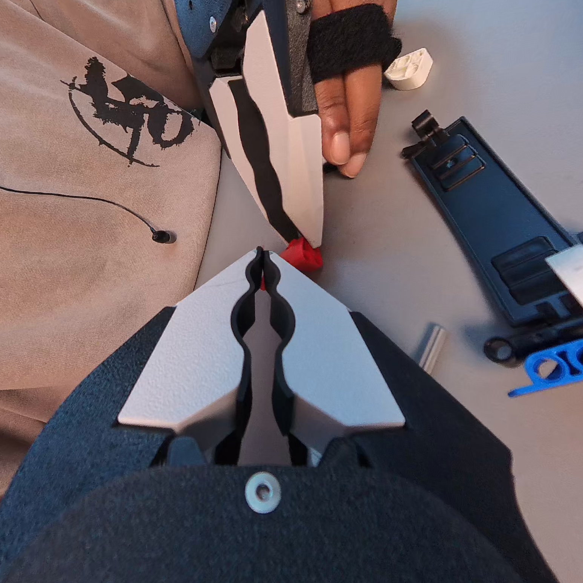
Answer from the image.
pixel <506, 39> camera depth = 129 mm.
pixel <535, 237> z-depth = 101 mm.
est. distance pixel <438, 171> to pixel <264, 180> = 86 mm.
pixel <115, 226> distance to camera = 252 mm.
